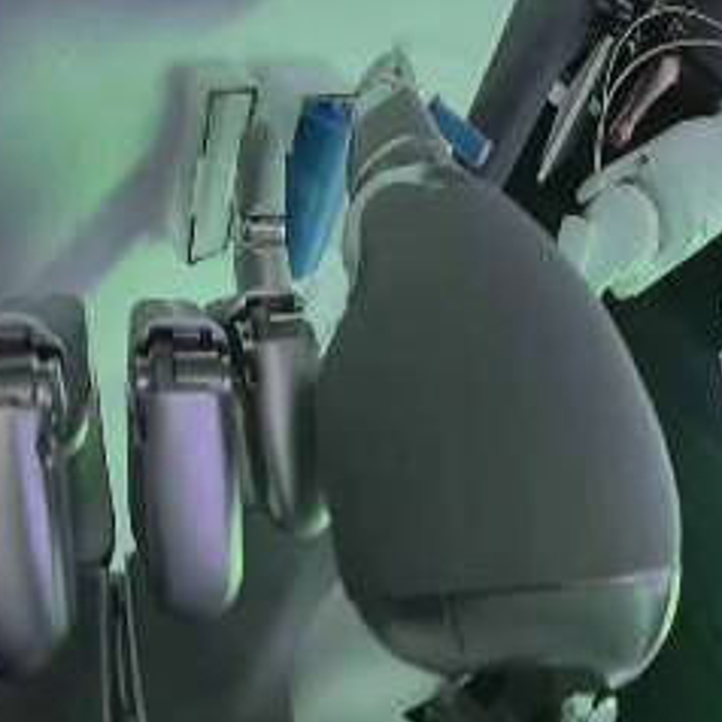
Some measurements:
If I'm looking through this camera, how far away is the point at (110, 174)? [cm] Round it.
10 centimetres
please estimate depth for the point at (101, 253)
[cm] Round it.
11 centimetres
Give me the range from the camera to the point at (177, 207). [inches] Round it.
5 inches
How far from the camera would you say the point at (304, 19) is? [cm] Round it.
12 centimetres
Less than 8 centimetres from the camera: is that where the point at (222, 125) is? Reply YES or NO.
NO
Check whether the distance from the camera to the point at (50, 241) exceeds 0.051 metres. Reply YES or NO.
YES
